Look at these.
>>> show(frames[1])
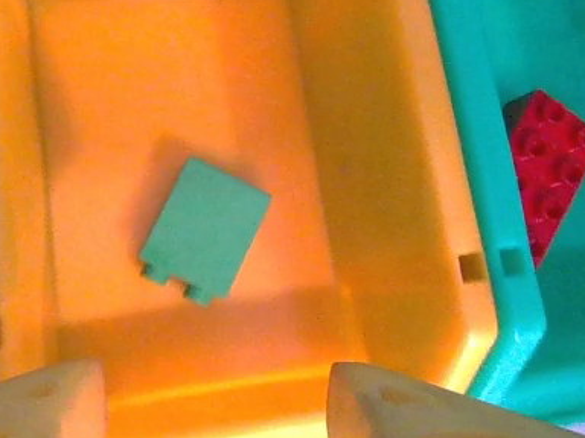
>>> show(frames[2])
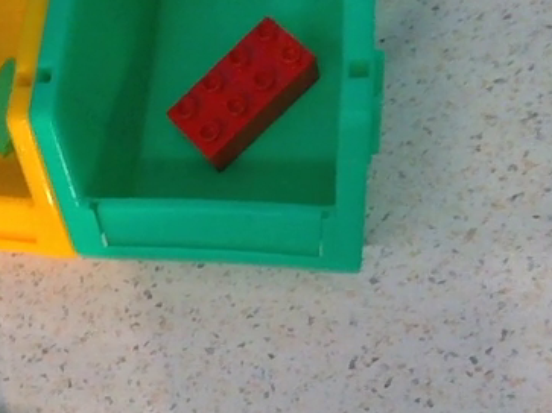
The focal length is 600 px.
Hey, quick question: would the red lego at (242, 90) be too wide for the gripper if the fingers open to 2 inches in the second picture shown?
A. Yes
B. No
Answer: B. No
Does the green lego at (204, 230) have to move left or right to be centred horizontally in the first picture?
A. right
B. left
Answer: A. right
